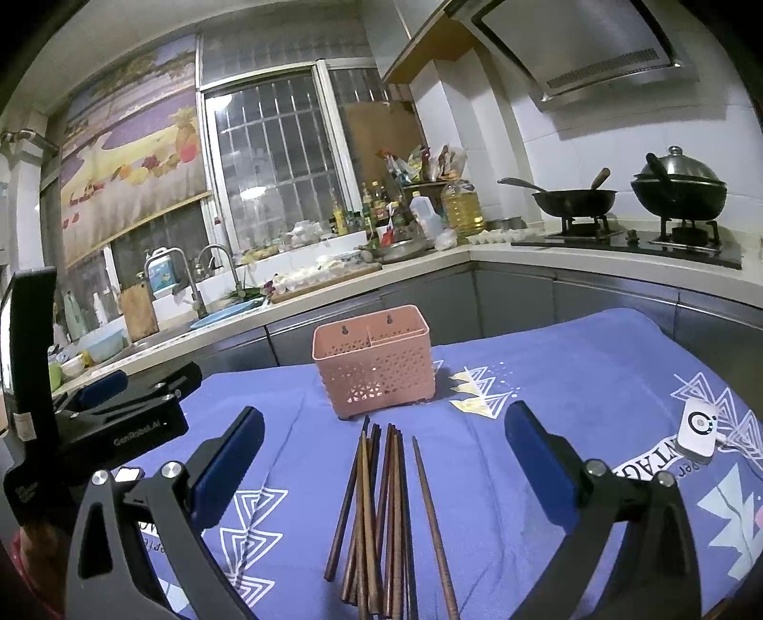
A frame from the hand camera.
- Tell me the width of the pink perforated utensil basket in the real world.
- 15.6 centimetres
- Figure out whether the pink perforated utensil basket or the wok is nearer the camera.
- the pink perforated utensil basket
